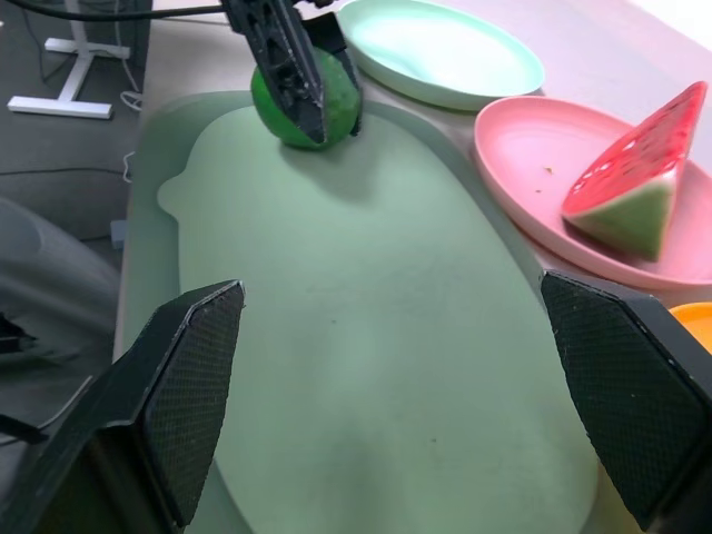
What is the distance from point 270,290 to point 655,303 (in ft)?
0.51

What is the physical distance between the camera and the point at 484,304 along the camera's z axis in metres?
0.22

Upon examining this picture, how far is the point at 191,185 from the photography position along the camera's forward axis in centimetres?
23.6

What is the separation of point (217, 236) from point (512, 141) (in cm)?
23.9

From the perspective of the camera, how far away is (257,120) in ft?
0.95

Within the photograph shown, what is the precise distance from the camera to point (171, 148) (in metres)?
0.26

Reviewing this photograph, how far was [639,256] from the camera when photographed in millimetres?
247

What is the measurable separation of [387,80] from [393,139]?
67mm

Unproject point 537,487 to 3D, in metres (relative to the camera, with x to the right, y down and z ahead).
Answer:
(0.072, 0.085, 0.166)

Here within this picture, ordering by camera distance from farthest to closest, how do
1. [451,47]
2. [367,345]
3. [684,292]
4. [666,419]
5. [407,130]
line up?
[451,47], [407,130], [684,292], [367,345], [666,419]

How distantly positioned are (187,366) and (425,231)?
197 millimetres

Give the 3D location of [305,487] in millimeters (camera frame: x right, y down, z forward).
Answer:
(-16, 77, 150)

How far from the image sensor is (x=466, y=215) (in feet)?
0.88

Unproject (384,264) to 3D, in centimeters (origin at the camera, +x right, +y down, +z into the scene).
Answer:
(1.7, -0.1, 22.8)

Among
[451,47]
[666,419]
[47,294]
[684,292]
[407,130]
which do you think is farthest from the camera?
[451,47]

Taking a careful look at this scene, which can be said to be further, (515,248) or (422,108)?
(422,108)

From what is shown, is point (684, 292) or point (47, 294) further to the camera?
point (47, 294)

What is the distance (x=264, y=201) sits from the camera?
0.24 meters

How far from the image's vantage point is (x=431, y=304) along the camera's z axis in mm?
217

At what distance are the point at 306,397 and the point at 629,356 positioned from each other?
0.410 ft

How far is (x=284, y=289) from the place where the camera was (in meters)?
0.20

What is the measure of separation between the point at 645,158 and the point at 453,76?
0.22 metres
